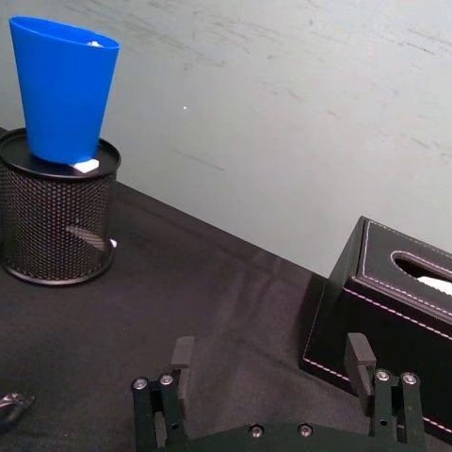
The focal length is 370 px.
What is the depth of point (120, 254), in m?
0.347
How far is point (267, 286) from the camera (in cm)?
37.6
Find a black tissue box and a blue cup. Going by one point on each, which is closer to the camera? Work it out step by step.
Black tissue box: at (432, 329), depth ≈ 25.0 cm
Blue cup: at (62, 90), depth ≈ 22.2 cm
Compare the depths: 22.2 < 25.0
Closer: blue cup
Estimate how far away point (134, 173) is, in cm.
81.5
